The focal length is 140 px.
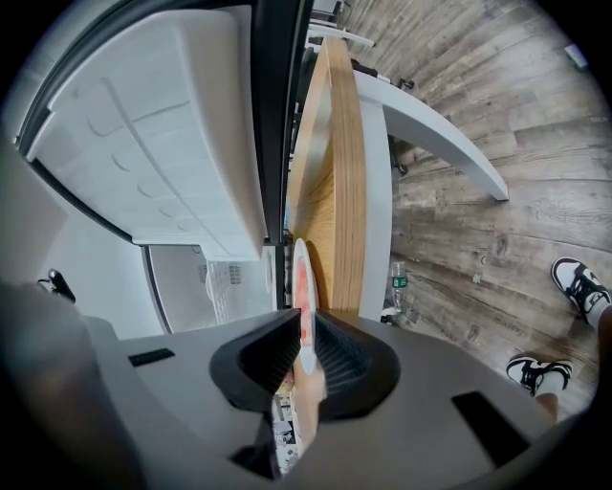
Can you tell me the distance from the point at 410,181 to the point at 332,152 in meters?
0.980

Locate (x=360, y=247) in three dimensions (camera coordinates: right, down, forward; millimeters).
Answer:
(38, 4, 97)

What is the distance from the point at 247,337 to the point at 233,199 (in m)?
0.110

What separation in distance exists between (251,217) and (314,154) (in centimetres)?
11.1

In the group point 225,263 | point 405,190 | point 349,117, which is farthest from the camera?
point 405,190

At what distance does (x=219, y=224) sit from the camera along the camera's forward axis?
165mm

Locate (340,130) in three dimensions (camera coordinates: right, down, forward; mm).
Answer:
(25, -80, 88)

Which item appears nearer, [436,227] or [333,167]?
[333,167]

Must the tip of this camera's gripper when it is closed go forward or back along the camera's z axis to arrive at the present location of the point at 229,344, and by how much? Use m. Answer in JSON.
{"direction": "back", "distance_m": 0.052}

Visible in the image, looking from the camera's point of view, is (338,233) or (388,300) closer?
(338,233)

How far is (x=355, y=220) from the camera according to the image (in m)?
0.095

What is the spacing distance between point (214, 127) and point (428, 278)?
0.974m

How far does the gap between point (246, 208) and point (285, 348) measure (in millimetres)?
144

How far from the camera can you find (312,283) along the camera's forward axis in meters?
0.125

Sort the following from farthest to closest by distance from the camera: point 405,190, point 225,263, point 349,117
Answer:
point 405,190 → point 225,263 → point 349,117

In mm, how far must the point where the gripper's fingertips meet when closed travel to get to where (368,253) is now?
82

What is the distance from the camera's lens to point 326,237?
0.108 meters

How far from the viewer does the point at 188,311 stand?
1.598ft

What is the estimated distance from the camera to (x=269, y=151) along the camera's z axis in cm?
12.3

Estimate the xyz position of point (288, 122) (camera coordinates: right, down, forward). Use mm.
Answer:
(-15, -99, 100)

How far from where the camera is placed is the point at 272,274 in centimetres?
41.7

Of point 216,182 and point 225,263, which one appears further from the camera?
point 225,263

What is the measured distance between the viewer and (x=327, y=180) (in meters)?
0.104

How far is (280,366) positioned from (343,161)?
0.142 m

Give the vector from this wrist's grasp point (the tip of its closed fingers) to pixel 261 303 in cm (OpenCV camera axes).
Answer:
(-20.6, 24.0, 52.9)

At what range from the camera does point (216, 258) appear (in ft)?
0.912

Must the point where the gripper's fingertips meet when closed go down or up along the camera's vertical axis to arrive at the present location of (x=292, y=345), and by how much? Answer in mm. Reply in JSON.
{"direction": "down", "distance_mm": 22}
